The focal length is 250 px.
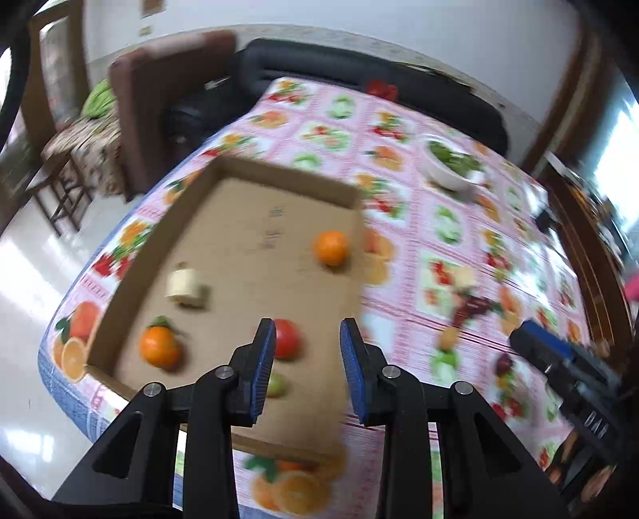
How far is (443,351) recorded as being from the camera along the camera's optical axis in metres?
0.23

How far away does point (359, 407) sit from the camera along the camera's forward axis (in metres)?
0.07

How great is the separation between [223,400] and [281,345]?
0.12 meters

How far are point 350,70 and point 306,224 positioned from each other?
136.8cm

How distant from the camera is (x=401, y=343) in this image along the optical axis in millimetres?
229

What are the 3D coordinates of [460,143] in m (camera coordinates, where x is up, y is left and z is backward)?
(0.298, -0.383, -0.479)

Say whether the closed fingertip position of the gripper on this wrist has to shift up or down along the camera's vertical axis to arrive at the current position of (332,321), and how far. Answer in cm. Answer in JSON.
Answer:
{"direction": "down", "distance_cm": 2.2}

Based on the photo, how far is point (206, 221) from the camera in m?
0.27

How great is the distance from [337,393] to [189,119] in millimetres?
1328

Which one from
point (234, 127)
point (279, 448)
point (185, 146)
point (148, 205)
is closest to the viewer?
point (279, 448)

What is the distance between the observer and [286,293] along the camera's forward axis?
23.7 centimetres

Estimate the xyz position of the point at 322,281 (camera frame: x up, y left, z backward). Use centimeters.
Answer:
(-2.0, -1.5, -25.2)

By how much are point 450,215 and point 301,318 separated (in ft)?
1.02

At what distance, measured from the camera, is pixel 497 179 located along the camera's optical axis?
1.529 ft

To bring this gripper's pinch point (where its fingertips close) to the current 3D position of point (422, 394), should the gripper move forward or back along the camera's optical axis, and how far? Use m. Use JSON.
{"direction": "back", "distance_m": 0.068}

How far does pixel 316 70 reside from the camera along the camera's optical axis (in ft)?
3.74

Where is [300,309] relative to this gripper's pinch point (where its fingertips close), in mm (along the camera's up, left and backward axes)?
(-10, 6, -99)

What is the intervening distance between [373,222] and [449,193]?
0.694 ft

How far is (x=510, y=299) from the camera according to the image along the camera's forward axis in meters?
0.28

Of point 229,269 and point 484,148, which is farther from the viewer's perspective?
point 484,148

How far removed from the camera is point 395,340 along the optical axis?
231mm

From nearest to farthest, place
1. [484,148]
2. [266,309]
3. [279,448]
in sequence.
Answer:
1. [279,448]
2. [266,309]
3. [484,148]

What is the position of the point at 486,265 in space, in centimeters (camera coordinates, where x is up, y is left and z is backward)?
(-0.6, -28.1, -31.4)

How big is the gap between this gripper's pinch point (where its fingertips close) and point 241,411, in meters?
0.07

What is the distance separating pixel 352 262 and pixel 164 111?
1387mm

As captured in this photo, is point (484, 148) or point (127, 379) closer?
point (127, 379)
